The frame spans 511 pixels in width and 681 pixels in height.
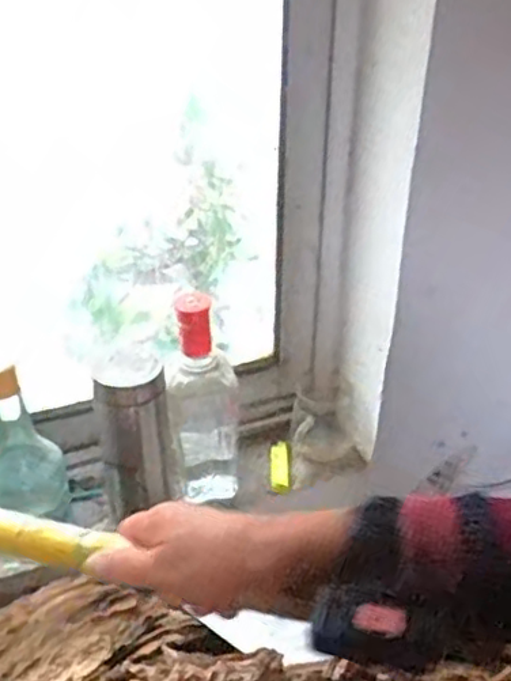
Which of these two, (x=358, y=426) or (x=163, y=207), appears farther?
(x=163, y=207)

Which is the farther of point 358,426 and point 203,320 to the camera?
point 358,426

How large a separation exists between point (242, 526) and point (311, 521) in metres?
0.041

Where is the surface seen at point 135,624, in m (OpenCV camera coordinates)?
(-0.100, 0.237, 0.623)

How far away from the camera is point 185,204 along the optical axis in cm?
110.9

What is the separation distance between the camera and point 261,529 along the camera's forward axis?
0.430m

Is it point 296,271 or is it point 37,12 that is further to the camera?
point 37,12

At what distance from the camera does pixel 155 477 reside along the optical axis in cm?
77.0

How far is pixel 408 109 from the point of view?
2.263 feet

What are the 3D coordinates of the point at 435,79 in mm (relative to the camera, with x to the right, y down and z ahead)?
(159, -229, 689)

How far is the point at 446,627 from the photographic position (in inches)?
15.39

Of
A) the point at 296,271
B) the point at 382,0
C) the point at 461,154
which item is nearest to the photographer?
the point at 382,0

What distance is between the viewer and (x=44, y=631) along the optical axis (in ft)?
2.056

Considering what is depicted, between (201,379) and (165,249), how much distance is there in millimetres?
458

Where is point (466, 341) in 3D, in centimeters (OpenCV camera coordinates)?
(24.3, 0.2, 87.1)

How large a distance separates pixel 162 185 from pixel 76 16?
538 mm

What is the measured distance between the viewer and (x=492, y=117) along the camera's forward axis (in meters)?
0.707

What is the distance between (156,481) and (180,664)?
234 millimetres

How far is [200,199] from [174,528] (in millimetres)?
705

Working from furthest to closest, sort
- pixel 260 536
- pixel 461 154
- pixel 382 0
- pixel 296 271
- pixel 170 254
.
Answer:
pixel 170 254 > pixel 296 271 > pixel 461 154 > pixel 382 0 > pixel 260 536

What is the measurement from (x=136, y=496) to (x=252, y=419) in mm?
168

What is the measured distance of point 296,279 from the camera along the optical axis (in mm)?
817

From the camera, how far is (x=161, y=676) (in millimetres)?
557
